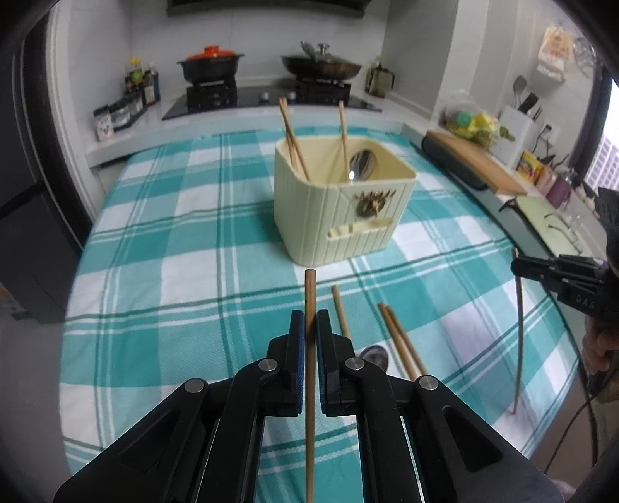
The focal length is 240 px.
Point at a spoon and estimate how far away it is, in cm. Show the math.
Pixel: (362, 165)
Edge pixels: (349, 164), (376, 165)
Size in the image = √((376 − 349)² + (165 − 164)²) = 27 px
True size ≈ 4.0 cm
Depth = focal length × true size / size in the image = 240 × 4.0 / 27 = 35.6 cm
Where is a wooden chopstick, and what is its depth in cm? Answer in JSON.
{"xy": [310, 294], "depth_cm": 13.1}
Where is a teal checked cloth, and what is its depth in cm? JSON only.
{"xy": [174, 240], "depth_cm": 31.6}
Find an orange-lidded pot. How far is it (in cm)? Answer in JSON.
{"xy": [211, 64], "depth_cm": 54.9}
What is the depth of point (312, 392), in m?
0.112
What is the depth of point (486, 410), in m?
0.187
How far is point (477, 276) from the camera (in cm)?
33.3
